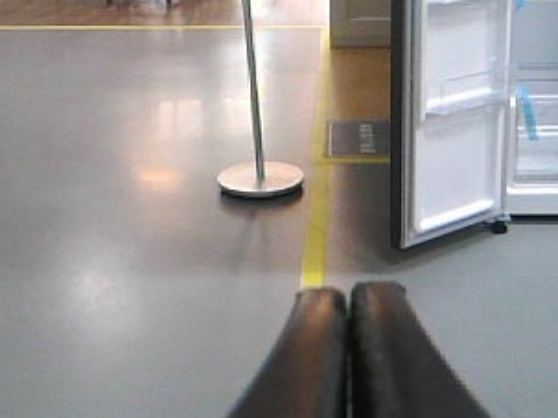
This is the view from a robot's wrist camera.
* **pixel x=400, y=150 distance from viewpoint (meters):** 2.14
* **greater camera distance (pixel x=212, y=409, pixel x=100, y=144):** pixel x=100, y=144
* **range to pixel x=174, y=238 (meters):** 2.48
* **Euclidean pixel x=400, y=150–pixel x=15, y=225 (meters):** 1.14
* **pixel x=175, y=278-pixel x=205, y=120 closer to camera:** pixel x=175, y=278
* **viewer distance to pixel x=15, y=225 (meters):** 2.62
